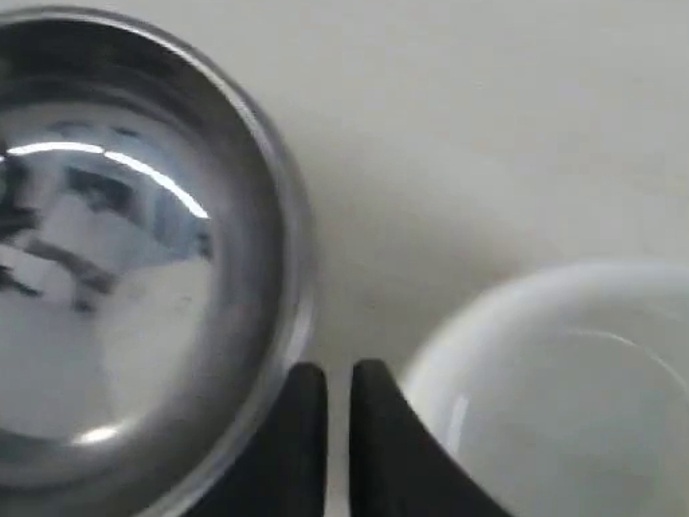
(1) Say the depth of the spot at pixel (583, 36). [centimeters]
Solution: 23.2
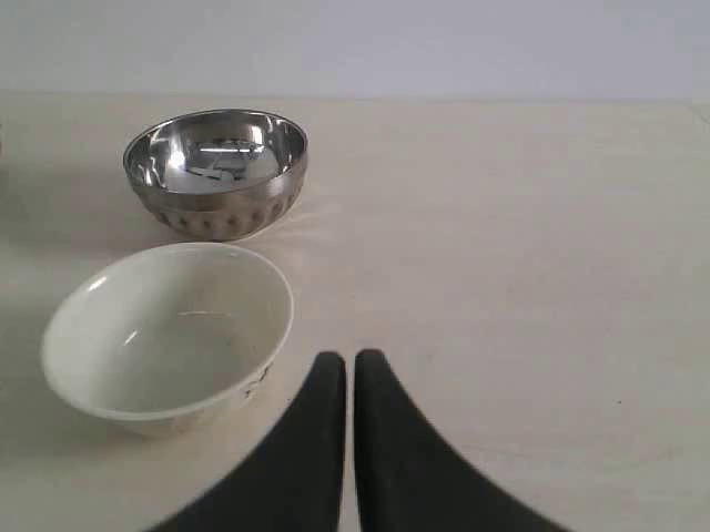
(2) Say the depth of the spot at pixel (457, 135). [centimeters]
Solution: 58.9
